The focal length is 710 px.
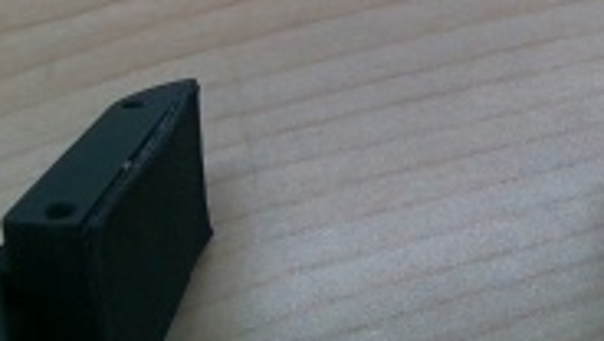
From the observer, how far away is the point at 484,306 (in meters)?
0.100

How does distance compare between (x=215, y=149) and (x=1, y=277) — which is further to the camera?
(x=215, y=149)

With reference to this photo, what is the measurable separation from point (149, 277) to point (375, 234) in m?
0.039

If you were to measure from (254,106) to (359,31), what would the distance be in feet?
0.073

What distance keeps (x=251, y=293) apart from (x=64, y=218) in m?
0.041

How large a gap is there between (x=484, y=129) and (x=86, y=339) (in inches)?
2.64

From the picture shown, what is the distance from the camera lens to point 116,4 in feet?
0.410

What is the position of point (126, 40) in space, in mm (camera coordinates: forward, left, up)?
(122, 29, 22)

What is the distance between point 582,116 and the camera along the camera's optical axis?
0.359 feet

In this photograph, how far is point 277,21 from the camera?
0.121 meters

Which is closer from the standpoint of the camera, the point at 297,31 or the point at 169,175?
the point at 169,175

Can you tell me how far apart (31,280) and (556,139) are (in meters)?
0.077

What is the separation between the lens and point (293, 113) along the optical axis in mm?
114

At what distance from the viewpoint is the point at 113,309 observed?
0.226 feet

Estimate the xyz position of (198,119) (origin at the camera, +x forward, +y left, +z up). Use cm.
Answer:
(9.0, 1.3, 0.7)

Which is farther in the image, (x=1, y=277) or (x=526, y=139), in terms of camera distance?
(x=526, y=139)

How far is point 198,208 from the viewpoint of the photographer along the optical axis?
98 mm

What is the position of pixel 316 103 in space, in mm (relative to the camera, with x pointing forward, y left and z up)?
(114, -3, 11)

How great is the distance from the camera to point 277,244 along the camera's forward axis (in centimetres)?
10.6

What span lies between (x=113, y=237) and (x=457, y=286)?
52 millimetres

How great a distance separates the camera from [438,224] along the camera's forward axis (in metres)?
0.105
